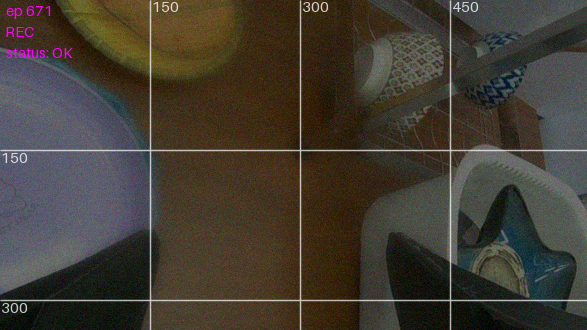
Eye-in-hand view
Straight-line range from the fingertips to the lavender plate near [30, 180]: 0.21 m.
